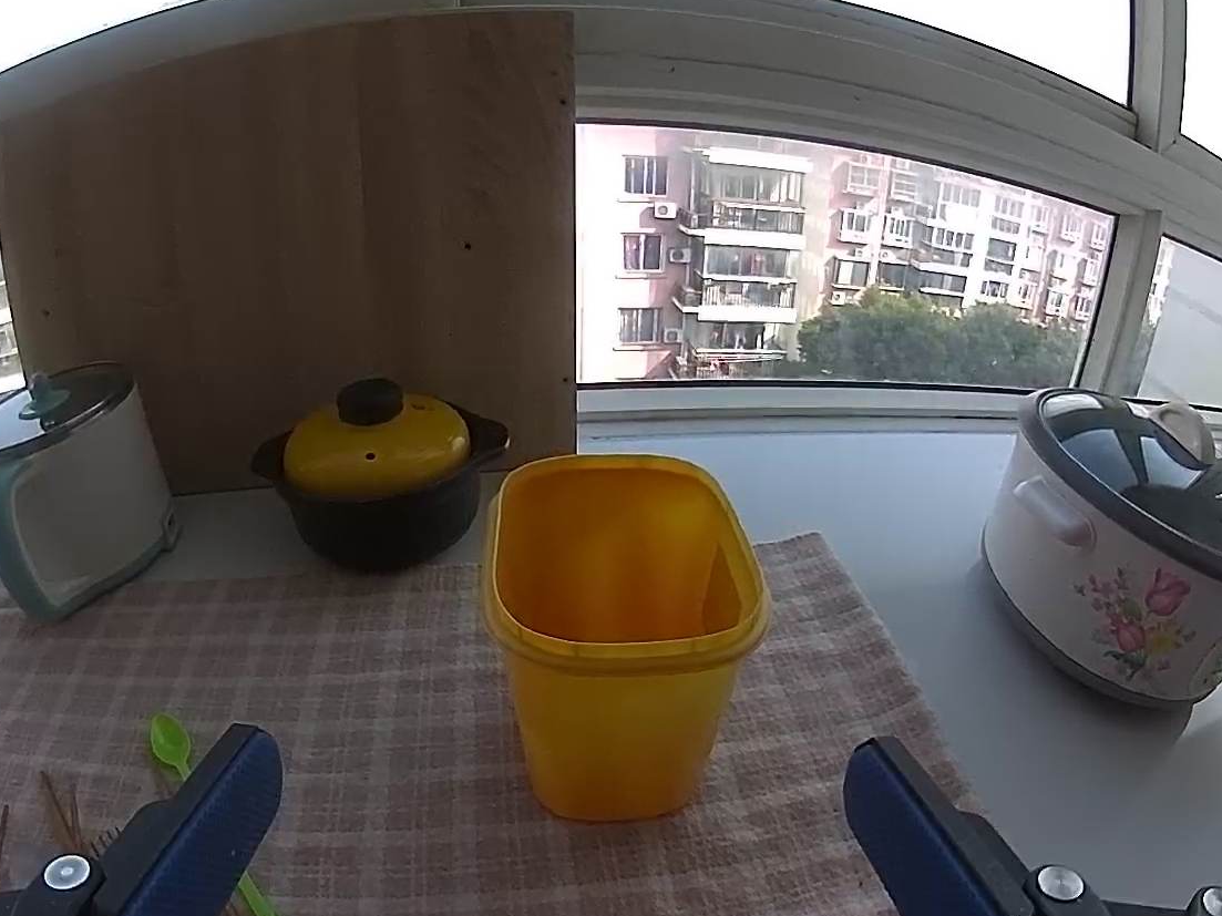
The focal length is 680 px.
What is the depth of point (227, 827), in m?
0.09
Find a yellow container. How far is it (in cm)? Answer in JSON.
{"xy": [627, 605], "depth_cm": 40.5}
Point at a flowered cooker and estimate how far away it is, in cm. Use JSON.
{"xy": [1132, 549], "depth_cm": 31.0}
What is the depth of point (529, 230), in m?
0.52
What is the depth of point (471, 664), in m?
0.43
